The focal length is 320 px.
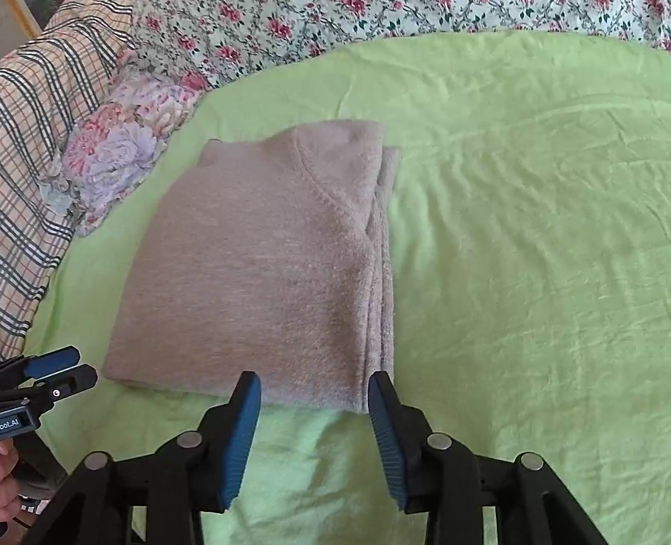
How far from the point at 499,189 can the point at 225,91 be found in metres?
0.588

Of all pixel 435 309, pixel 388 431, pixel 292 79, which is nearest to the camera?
pixel 388 431

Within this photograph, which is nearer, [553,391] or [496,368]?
[553,391]

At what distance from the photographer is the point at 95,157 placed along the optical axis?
1.665 ft

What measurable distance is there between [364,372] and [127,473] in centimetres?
11.6

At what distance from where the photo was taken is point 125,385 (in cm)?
22.5

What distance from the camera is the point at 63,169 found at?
49.1 cm

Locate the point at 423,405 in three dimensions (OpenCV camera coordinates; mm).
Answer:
(47, 68, 152)

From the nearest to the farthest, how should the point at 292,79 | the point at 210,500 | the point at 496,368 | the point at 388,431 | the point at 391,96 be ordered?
the point at 210,500 → the point at 388,431 → the point at 496,368 → the point at 391,96 → the point at 292,79

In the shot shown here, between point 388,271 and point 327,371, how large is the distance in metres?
0.083

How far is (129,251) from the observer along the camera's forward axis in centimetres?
38.0

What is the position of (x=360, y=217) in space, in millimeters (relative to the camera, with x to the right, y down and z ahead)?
(17, -37, 213)

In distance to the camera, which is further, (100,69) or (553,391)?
(100,69)

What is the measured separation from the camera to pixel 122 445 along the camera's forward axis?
188 millimetres

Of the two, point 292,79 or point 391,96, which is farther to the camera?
point 292,79

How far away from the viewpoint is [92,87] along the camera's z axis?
50.5 cm

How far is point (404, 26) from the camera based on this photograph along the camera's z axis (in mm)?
414

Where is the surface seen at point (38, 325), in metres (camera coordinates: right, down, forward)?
(-0.486, 0.077, 0.353)

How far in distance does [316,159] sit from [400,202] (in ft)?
0.263

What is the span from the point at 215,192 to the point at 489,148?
0.265 m

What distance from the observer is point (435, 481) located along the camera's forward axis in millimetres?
63

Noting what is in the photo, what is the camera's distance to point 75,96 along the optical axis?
1.568ft

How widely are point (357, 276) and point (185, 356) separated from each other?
4.81 inches
